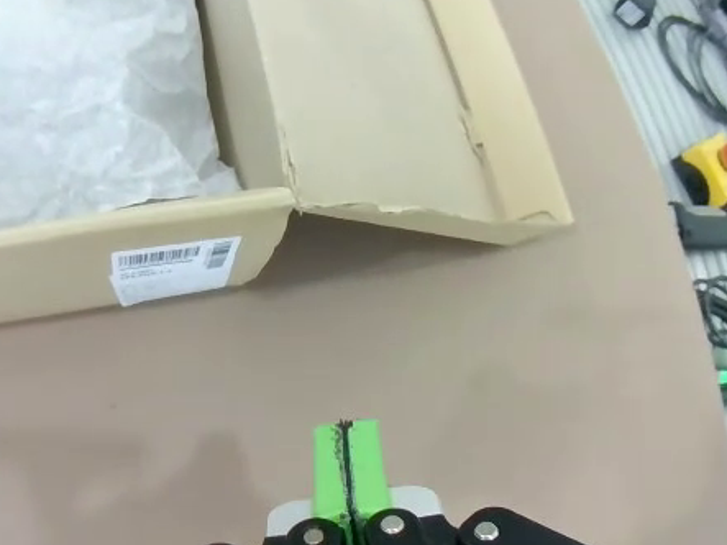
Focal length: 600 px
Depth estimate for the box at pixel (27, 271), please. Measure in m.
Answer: 0.196 m.
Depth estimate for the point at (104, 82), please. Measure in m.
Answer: 0.212 m.
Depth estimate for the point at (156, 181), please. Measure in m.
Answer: 0.210 m.
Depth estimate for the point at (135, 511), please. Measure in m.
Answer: 0.264 m.
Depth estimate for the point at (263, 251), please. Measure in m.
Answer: 0.244 m.
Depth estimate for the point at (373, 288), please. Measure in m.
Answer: 0.344 m.
